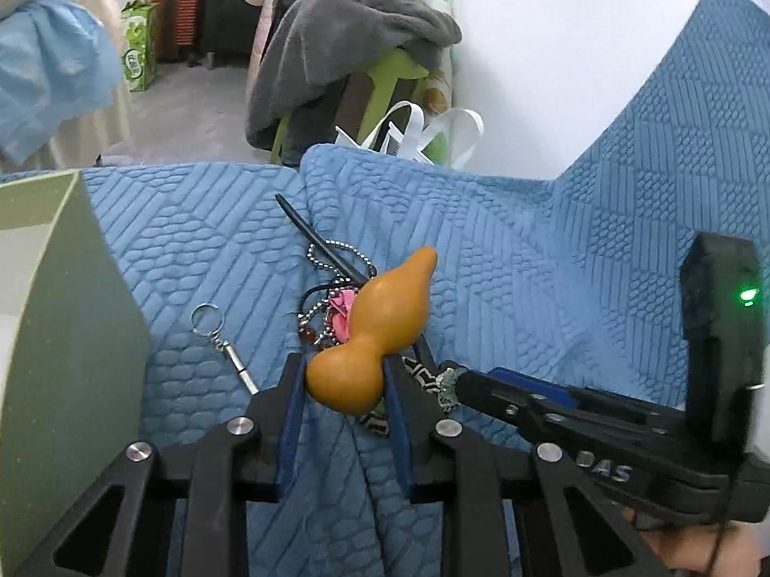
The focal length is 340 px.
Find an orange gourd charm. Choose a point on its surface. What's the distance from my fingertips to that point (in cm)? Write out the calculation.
Where the fingertips would meet: pixel (342, 365), depth: about 13.1 cm
Orange gourd charm: pixel (375, 326), depth: about 11.9 cm
Forward = object depth - fingertip depth = 11.9 - 13.1 = -1.2 cm
Right of the fingertips: about 1.2 cm
Down from the fingertips: about -1.7 cm
Straight-line distance = sqrt(forward^2 + right^2 + down^2) = sqrt((-1.2)^2 + 1.2^2 + (-1.7)^2) = 2.4 cm
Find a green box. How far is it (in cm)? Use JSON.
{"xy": [71, 343], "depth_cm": 7.2}
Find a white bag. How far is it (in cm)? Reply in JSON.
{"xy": [419, 134], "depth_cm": 42.8}
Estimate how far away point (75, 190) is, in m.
0.07
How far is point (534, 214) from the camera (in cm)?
36.4
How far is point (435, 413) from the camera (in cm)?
8.5
